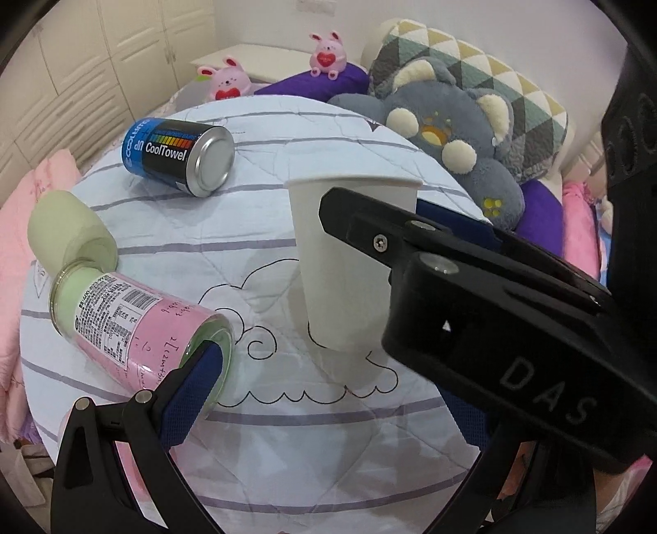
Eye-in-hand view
<question>Pixel (467,202): how much farther than the blue CoolTowel can at pixel (179,154)?</question>
<answer>Along the depth axis, pixel (467,202) lies beyond the blue CoolTowel can at pixel (179,154) by 66 millimetres.</answer>
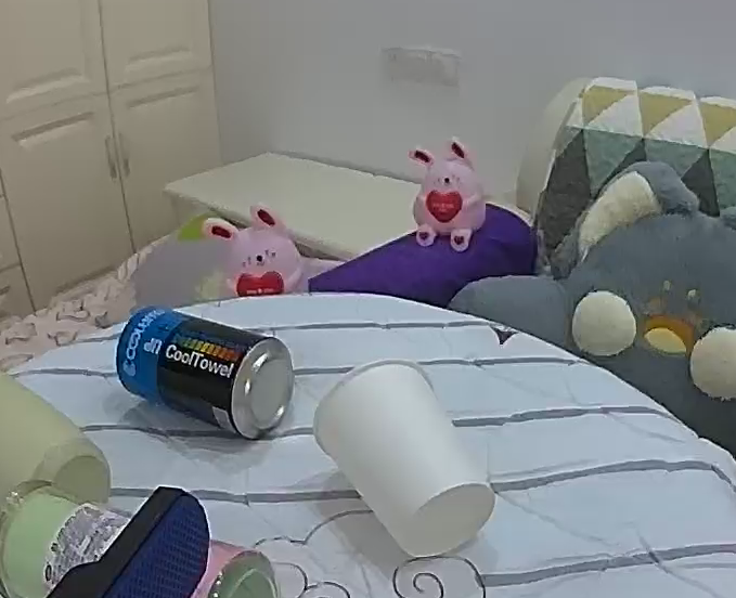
<question>Pixel (88,228): how much farther than the pale green cup at pixel (18,441)?</question>
<answer>Along the depth axis, pixel (88,228) lies beyond the pale green cup at pixel (18,441) by 1696 millimetres.</answer>
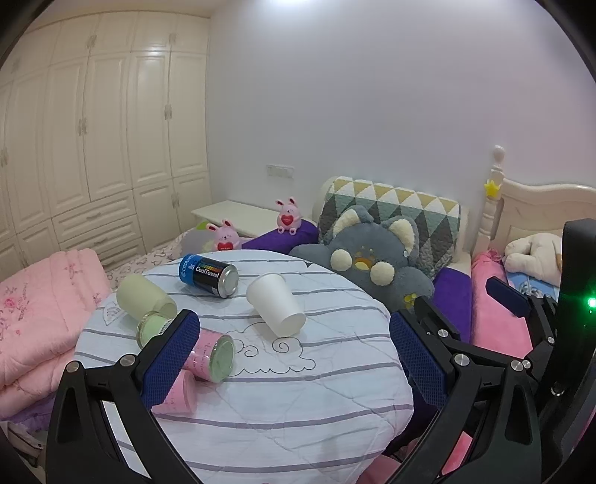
<question>Pixel (409,217): how much farther than the pale green jar at pixel (152,328)?</question>
<answer>Along the depth axis, pixel (409,217) lies beyond the pale green jar at pixel (152,328) by 627 millimetres.</answer>
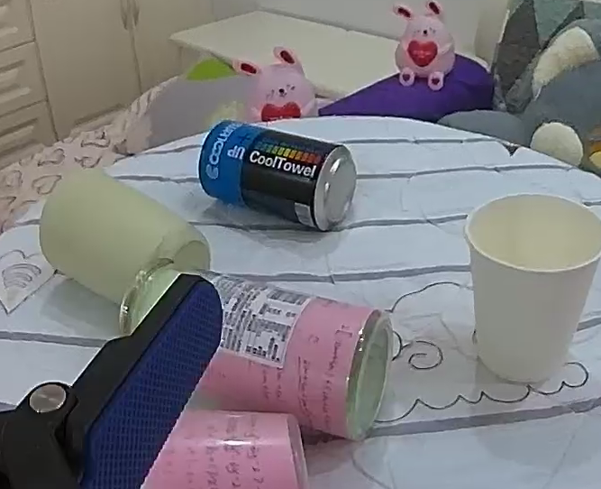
<question>The blue CoolTowel can at pixel (277,173): how much farther than the pale green jar at pixel (117,239)?</question>
<answer>Along the depth axis, the blue CoolTowel can at pixel (277,173) lies beyond the pale green jar at pixel (117,239) by 70 millimetres.</answer>
